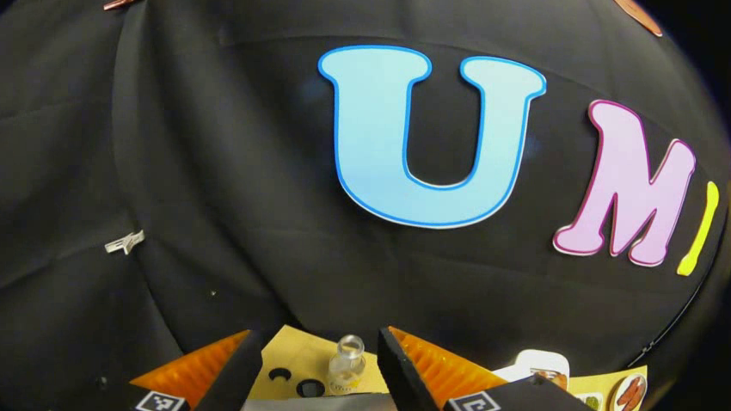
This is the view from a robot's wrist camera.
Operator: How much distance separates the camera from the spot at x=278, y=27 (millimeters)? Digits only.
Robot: 338
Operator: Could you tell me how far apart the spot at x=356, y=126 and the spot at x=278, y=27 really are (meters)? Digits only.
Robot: 0.234
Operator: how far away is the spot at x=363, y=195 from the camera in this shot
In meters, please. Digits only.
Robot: 0.420
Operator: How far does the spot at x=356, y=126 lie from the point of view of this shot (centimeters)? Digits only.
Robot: 38.7
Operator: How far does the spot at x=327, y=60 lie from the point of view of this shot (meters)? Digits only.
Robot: 0.352
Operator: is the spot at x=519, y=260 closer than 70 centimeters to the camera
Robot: Yes
